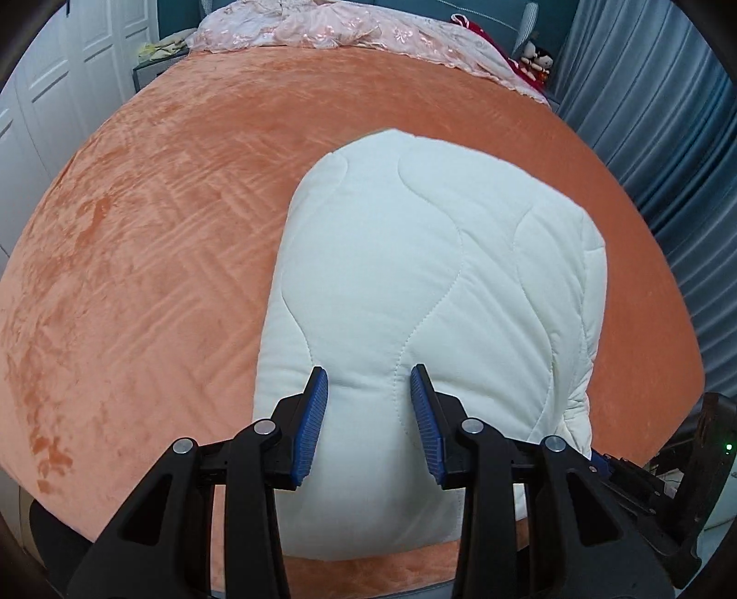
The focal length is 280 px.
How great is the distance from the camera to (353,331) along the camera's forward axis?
0.429 ft

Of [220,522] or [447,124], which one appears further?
[447,124]

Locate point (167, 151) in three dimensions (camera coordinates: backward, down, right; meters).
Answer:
(-0.356, -0.262, -0.353)

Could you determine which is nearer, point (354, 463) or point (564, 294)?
point (354, 463)

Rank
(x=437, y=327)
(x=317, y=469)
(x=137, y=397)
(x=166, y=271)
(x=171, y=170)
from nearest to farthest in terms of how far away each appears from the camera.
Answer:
(x=317, y=469) < (x=437, y=327) < (x=137, y=397) < (x=166, y=271) < (x=171, y=170)

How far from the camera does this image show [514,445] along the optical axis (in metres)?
0.07

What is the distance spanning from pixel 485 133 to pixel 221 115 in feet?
1.89

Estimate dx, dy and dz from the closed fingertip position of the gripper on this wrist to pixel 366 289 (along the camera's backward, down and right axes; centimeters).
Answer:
(-0.8, -4.0, -0.1)

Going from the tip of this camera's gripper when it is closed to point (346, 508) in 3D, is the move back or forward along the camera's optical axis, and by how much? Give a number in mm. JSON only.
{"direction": "back", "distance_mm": 31}

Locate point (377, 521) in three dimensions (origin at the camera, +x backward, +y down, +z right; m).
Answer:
(-0.099, 0.098, 0.004)

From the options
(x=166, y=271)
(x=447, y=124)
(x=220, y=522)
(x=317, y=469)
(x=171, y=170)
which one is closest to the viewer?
(x=317, y=469)

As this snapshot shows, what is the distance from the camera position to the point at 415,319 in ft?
0.44

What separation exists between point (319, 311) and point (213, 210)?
10.50 inches

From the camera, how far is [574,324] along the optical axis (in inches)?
6.13

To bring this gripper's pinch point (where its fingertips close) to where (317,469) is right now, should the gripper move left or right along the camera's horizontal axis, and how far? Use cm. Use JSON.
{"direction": "left", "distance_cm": 2.2}

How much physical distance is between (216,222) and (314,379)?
0.28 metres

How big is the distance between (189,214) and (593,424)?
0.57 metres

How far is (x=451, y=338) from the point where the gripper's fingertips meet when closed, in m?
0.04

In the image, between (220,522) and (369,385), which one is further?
(220,522)

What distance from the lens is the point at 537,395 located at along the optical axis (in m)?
0.14

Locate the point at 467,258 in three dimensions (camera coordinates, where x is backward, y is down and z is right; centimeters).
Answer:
(-14.8, -2.3, 5.4)

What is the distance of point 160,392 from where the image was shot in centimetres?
19.6

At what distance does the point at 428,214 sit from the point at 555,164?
66.9 cm

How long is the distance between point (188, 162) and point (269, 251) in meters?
0.25

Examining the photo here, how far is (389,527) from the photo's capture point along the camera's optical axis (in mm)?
98

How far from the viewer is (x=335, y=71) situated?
2.022 ft

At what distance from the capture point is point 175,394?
0.20m
